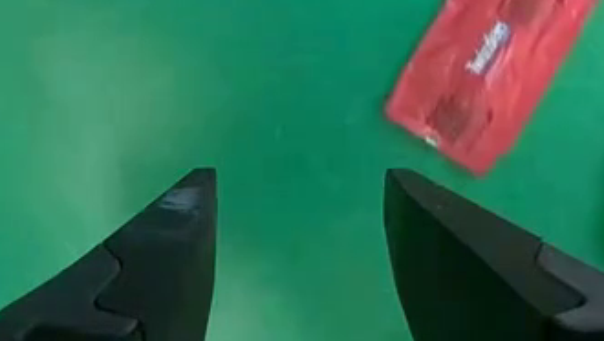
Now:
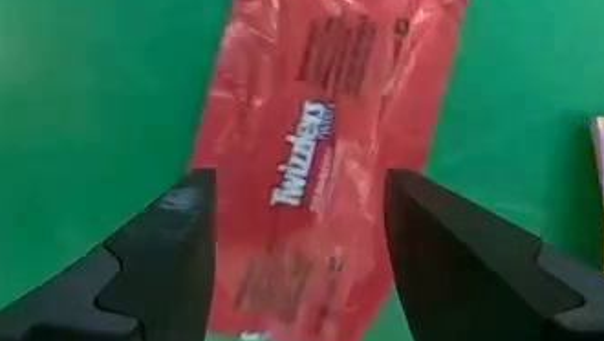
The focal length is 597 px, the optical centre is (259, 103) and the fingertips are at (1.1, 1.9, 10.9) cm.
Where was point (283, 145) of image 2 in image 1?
[480, 39]
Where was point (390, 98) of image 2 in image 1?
[544, 34]
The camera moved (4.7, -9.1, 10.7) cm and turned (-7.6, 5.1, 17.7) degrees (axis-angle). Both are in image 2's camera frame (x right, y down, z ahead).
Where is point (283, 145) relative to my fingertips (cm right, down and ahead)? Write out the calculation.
Match in image 1: (480, 39)
Lens distortion: small
Without the rotation = (480, 39) rotated by (7.6, -5.1, -17.7) degrees = (386, -96)
Disparity in y = -96 - 145 = -241 px
Pixels from centre = -96 - 103 = -199 px
Depth = (focal length * move down - pixels from centre * move ahead) / disparity = (597 * (-9.1) - (-199) * 10.7) / (-241) = (-5432.7 - (-2129.3)) / (-241) = -3303.4 / (-241) = 13.7 cm
Right of the camera = (x - centre x) * depth / focal length = (283 - 259) * 13.7 / 597 = 0.6 cm
Down from the camera = (y - centre y) * depth / focal length = (145 - 103) * 13.7 / 597 = 1.0 cm
From the fingertips = (right, down, depth) - fingertips = (0.6, 1.0, 13.7) - (1.1, 1.9, 10.9) = (-0.5, -0.9, 2.8) cm
Would closing now pinch that exact spot? no
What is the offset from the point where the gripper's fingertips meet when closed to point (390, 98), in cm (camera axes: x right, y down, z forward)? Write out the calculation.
Match in image 1: (544, 34)
Lens distortion: small
Without the rotation = (544, 34) rotated by (7.6, -5.1, -17.7) degrees = (444, -119)
Disparity in y = -119 - 98 = -217 px
Pixels from centre = -119 - 103 = -222 px
Depth = (focal length * move down - pixels from centre * move ahead) / disparity = (597 * (-9.1) - (-222) * 10.7) / (-217) = (-5432.7 - (-2375.4)) / (-217) = -3057.3 / (-217) = 14.1 cm
Right of the camera = (x - centre x) * depth / focal length = (390 - 259) * 14.1 / 597 = 3.1 cm
Down from the camera = (y - centre y) * depth / focal length = (98 - 103) * 14.1 / 597 = -0.1 cm
From the fingertips = (right, down, depth) - fingertips = (3.1, -0.1, 14.1) - (1.1, 1.9, 10.9) = (2.0, -2.0, 3.2) cm
Would closing now pinch that exact spot? no
